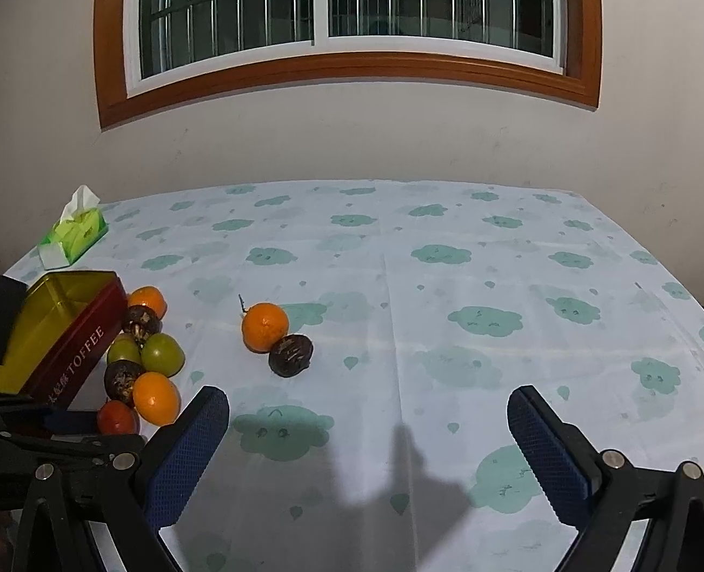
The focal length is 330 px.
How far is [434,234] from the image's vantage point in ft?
1.420

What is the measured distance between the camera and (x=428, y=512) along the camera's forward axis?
0.498 feet

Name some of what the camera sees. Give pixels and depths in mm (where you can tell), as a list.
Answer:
- barred window (348, 0)
- tablecloth (478, 314): 294 mm
- dark fruit (291, 356): 234 mm
- green tissue pack (73, 234)

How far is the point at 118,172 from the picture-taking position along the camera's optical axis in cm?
89.0

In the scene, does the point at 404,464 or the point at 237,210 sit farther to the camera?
the point at 237,210

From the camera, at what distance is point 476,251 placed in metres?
0.394

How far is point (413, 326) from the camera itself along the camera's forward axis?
0.936 feet

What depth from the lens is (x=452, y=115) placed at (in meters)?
0.738

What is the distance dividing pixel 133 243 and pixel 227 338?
1.113 feet

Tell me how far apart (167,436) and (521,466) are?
0.196 metres

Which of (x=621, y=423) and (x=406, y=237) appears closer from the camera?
(x=621, y=423)

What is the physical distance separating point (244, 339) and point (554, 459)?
0.790ft

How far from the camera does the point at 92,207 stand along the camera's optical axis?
0.489m

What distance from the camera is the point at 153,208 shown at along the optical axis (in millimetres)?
606

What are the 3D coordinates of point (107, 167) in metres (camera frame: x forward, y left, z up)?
(0.882, 0.862, 0.416)

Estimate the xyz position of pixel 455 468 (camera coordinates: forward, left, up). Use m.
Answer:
(0.174, -0.062, -0.111)

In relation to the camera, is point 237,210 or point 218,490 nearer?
point 218,490

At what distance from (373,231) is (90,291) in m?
0.385
